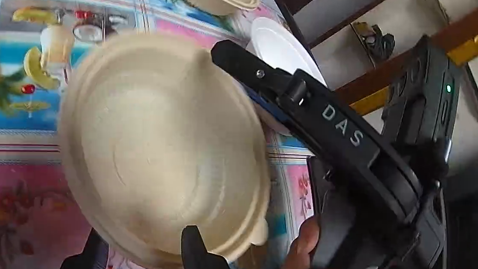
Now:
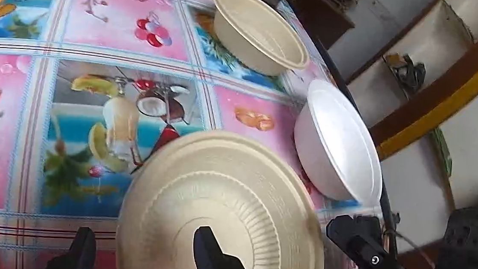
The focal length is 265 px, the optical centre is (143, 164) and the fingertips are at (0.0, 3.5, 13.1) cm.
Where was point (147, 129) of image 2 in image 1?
[81, 53]
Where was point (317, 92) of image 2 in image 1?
[263, 29]
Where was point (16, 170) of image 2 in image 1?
out of view
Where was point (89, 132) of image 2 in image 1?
[25, 55]
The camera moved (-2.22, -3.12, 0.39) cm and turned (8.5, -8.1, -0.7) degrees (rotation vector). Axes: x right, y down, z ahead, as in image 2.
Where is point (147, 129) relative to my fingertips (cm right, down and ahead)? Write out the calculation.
In image 1: (81, 53)
Lens distortion: too large to triangulate
Estimated depth ≈ 20.1 cm
Right of the camera = (x - centre x) × depth / focal length = (147 - 143) × 20.1 / 265 = 0.3 cm
Down from the camera = (y - centre y) × depth / focal length = (129 - 164) × 20.1 / 265 = -2.7 cm
From the fingertips = (right, down, depth) - fingertips = (0.3, -2.7, 20.1) - (0.0, 3.5, 13.1) = (0.3, -6.2, 7.0) cm
If I closed now, would that point be between the fingertips? no
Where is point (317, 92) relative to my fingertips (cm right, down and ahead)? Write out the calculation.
In image 1: (263, 29)
Lens distortion: too large to triangulate
Estimated depth ≈ 24.2 cm
Right of the camera ≈ 19.5 cm
Down from the camera ≈ -8.1 cm
From the fingertips = (right, down, depth) - fingertips = (19.5, -8.1, 24.2) - (0.0, 3.5, 13.1) = (19.5, -11.6, 11.1) cm
If I closed now, would that point be between the fingertips? no
